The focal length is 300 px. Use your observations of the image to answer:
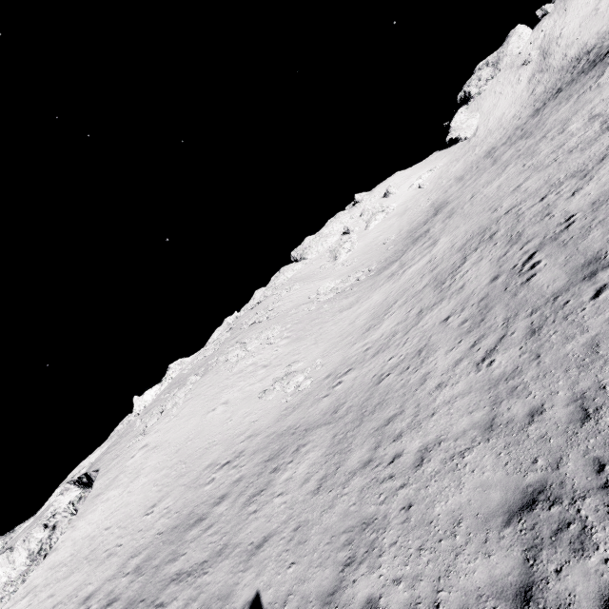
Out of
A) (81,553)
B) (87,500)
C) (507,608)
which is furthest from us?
(87,500)

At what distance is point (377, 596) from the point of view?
6348mm

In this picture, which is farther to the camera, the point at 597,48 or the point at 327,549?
the point at 597,48

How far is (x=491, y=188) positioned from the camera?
3384 centimetres

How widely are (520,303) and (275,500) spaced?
12508mm

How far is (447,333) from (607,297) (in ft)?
19.6

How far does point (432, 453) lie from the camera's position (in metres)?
8.85

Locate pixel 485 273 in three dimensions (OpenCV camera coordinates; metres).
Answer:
(10.04, -1.71, 16.86)

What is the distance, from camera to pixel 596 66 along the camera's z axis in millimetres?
42750

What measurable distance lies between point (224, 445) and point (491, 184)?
39.1m

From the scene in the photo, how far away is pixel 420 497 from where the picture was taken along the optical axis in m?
7.80

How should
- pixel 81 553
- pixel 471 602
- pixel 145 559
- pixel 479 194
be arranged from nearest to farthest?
pixel 471 602, pixel 145 559, pixel 81 553, pixel 479 194

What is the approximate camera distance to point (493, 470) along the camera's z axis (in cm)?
711

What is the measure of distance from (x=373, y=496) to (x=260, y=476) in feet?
24.1

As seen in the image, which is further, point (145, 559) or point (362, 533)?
point (145, 559)

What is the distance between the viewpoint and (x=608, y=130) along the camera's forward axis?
23.9 meters

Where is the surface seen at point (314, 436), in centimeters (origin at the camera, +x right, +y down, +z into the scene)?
(48, 631, 1459)

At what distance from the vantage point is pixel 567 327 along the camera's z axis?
9250 mm

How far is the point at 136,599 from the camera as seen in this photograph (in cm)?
1188

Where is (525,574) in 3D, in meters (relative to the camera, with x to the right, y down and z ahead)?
(3.70, 4.51, 5.09)

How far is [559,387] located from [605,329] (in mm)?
2197

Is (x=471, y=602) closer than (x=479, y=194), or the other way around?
(x=471, y=602)

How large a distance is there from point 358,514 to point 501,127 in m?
84.6
